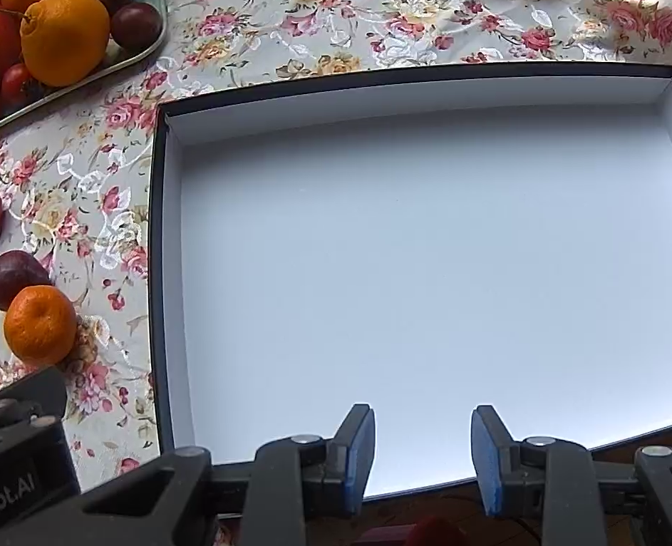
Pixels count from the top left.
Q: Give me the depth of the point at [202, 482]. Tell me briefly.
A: Approximately 8 cm.
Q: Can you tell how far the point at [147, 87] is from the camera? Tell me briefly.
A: I'd say 34 cm.
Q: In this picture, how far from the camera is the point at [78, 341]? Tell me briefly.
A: About 28 cm from the camera.
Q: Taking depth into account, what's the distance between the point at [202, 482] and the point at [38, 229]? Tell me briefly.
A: Estimated: 29 cm.
